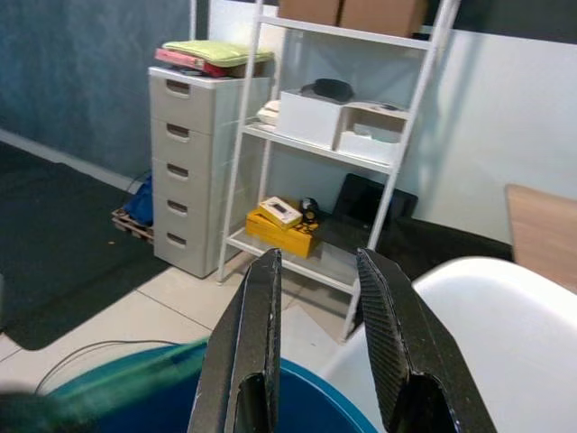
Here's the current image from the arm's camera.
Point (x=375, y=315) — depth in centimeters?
8.6
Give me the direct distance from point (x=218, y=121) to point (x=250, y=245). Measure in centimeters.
43.8
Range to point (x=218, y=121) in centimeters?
115.2
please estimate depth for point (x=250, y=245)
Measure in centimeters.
129.6
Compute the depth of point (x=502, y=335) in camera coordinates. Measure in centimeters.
31.5
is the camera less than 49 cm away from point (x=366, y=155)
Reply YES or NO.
NO.
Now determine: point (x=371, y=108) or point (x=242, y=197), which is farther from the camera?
point (x=242, y=197)
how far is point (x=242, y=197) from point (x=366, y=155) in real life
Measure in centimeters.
53.7
